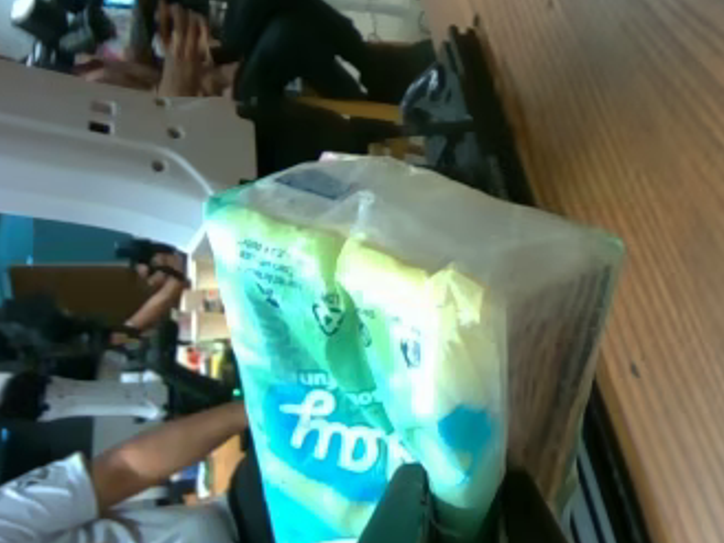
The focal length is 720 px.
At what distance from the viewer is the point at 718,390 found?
26.7 cm

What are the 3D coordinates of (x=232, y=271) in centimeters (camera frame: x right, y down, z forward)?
(-1.7, 0.0, 9.9)

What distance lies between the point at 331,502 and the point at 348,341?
1.15 inches

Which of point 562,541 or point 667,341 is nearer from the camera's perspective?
point 562,541

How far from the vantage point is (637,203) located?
1.058 ft

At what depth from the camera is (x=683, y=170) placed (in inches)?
11.44

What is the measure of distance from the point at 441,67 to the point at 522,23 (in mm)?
80

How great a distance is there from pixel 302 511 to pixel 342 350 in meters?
0.03

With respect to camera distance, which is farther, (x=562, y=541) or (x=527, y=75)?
(x=527, y=75)

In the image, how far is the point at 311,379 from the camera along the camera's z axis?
0.10 metres

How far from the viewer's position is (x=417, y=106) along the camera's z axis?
0.52 meters

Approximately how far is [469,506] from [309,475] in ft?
0.11

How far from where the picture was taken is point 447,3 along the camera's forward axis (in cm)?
57.0

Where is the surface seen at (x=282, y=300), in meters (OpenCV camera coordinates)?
(-0.010, 0.004, 0.096)

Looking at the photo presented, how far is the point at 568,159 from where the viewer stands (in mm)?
382

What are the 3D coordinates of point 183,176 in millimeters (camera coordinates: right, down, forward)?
(-77, -42, 334)

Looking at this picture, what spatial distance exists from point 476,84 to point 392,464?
41.4 centimetres

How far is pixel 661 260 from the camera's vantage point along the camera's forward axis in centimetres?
30.3

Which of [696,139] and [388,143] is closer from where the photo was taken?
[696,139]

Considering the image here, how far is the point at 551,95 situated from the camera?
0.40 meters

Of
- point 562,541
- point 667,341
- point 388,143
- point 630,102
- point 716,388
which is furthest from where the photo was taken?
point 388,143

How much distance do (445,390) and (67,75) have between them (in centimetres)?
29.1

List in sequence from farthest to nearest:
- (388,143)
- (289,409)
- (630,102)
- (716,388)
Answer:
(388,143)
(630,102)
(716,388)
(289,409)
